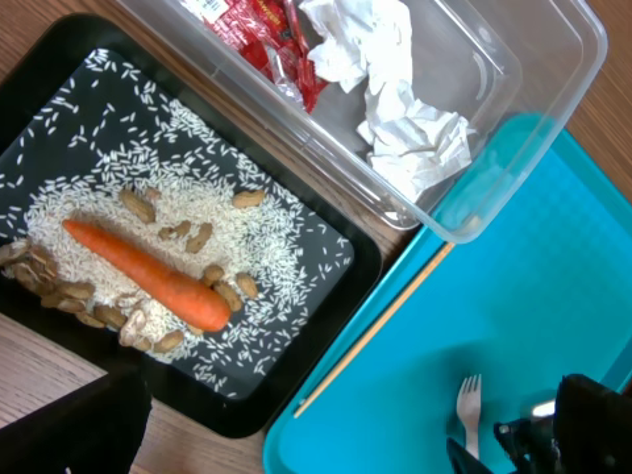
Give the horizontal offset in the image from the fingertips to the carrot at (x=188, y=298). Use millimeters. left: 118 mm
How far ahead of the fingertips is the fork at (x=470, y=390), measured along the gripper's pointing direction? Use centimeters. 23.5 cm
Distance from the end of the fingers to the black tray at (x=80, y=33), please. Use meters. 0.310 m
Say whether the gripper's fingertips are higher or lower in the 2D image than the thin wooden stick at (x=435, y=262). lower
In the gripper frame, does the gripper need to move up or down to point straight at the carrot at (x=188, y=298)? down
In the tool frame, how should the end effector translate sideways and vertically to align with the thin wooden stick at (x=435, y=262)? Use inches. right: 2.9 in / down: 4.7 in
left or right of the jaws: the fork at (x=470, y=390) right
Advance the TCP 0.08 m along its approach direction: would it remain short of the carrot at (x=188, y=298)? yes
